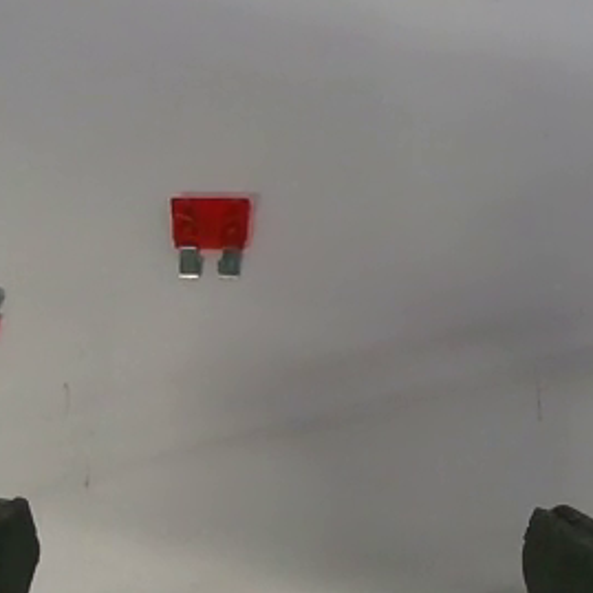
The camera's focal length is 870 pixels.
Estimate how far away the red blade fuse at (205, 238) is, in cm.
21.5
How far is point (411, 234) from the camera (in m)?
0.20
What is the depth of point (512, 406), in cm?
20.2
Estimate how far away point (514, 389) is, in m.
0.20
